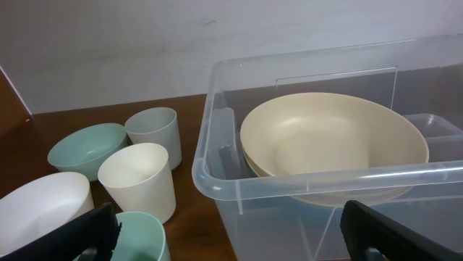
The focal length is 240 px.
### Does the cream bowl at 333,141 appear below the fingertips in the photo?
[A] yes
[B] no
[B] no

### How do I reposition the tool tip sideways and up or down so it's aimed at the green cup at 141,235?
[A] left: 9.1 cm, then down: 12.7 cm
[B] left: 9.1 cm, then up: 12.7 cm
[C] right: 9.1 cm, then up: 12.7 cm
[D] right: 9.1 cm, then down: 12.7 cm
[A] left: 9.1 cm, then down: 12.7 cm

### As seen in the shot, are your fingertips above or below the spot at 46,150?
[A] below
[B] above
[A] below

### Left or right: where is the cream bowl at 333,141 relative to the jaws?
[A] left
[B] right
[B] right

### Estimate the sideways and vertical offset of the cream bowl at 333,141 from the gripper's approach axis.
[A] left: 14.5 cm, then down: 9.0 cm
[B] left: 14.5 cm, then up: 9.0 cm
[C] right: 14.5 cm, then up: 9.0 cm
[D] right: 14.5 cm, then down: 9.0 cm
[D] right: 14.5 cm, then down: 9.0 cm

